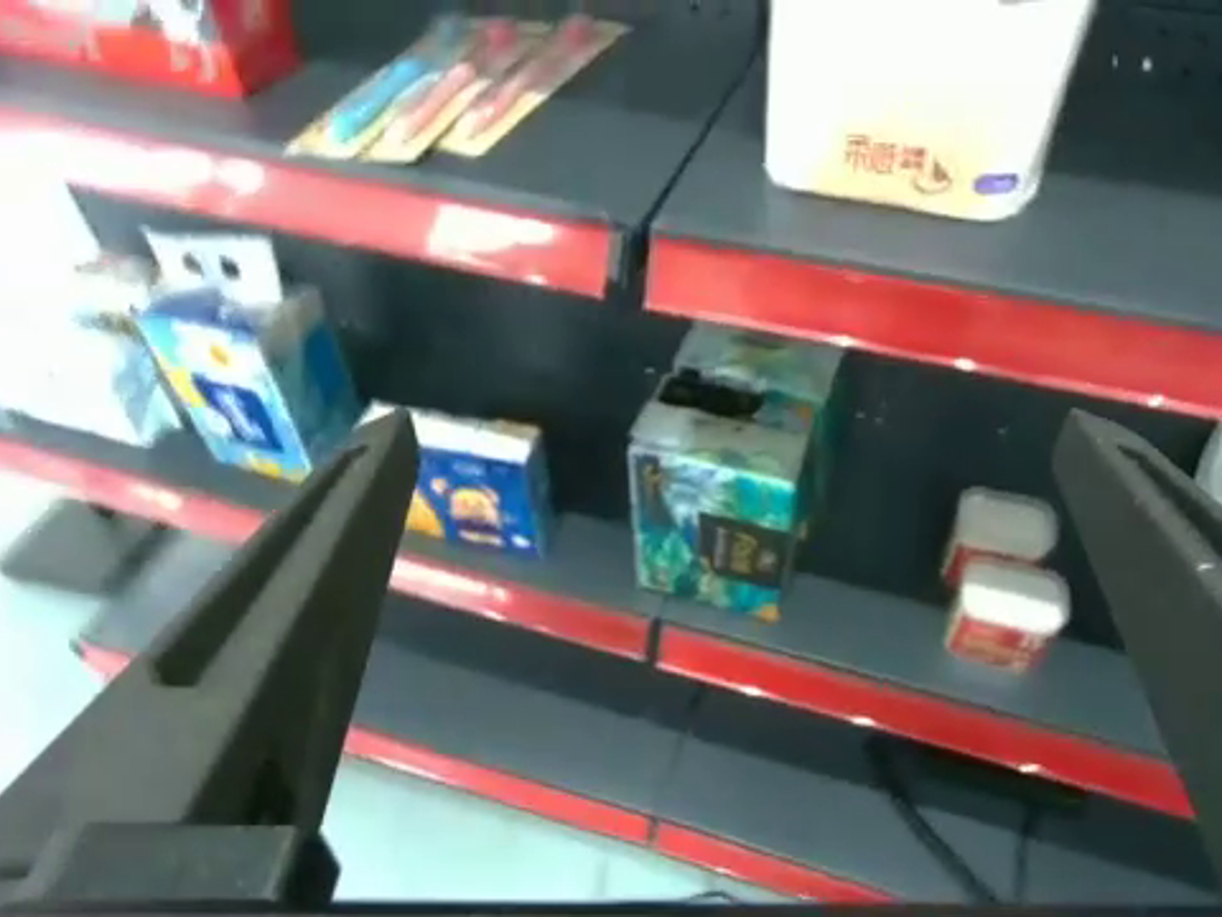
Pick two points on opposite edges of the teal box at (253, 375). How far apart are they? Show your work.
Real size ≈ 15.6 cm
Edge pixels: (186, 409), (332, 336)
Size in the image = √((332 − 186)² + (409 − 336)²) = 163 px
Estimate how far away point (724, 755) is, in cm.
101.4
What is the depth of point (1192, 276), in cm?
44.1
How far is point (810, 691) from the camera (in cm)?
72.5
